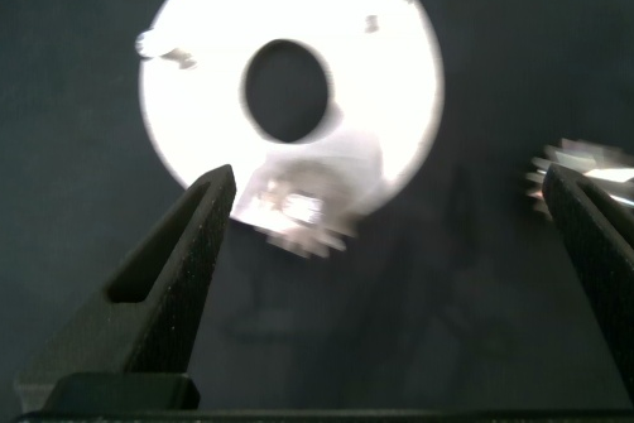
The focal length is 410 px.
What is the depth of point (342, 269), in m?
0.214
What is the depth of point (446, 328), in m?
0.220
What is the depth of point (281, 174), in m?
0.187
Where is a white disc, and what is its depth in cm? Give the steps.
Pixel: (344, 13)
Endpoints: (142, 96), (441, 96)
Apparent span = 441 - 142 = 299 px
Actual span ≈ 14.2 cm
Depth = focal length × actual span / apparent span = 410 × 14.2 / 299 = 19.5 cm
